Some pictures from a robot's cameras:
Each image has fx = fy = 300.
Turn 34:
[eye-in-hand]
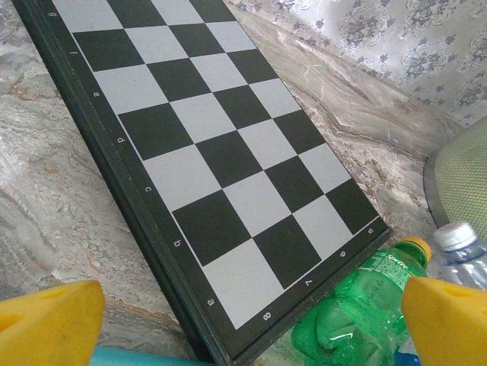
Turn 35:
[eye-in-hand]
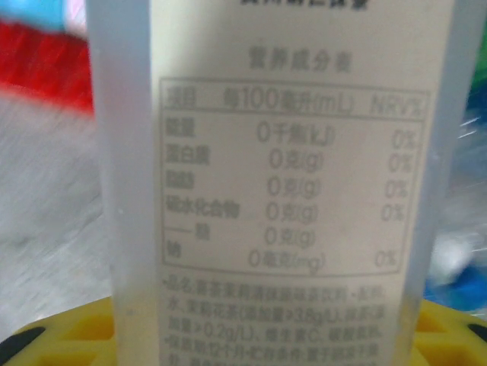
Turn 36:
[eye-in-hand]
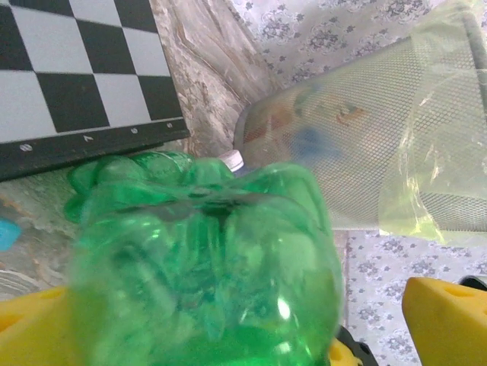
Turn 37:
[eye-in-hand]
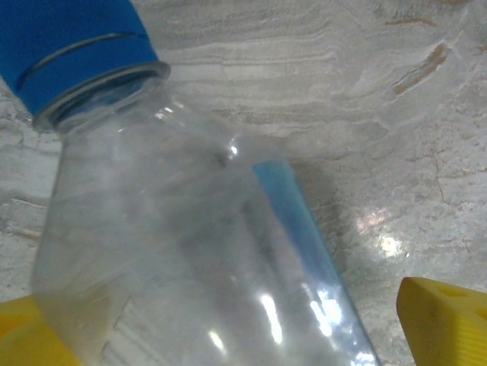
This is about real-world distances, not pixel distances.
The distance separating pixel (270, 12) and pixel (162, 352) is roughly 12.0 centimetres.
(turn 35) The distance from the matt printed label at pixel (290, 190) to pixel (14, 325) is 17.5 centimetres.
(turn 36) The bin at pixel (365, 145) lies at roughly 30.9 centimetres from the camera.
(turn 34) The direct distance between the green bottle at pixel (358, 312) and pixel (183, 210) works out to 12.8 centimetres.
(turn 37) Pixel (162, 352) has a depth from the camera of 10.6 centimetres.
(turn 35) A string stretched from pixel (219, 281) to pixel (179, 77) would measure 2.9 centimetres.
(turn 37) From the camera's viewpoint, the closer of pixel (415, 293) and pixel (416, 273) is pixel (415, 293).
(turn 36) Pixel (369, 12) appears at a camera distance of 46.8 centimetres.
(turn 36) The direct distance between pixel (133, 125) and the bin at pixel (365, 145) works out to 22.5 centimetres.
